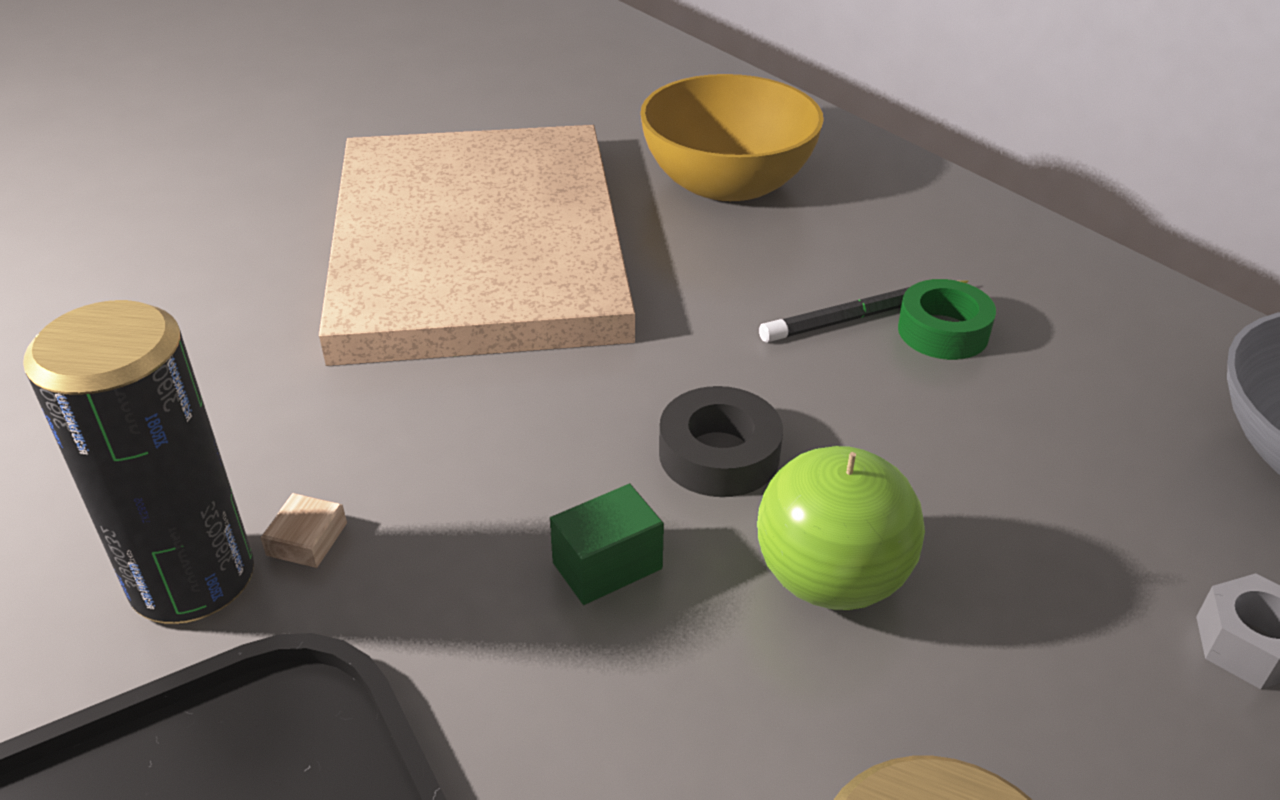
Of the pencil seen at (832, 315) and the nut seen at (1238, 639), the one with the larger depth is the pencil.
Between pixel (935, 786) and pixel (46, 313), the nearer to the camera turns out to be pixel (935, 786).
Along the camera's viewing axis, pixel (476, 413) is 58 cm out.
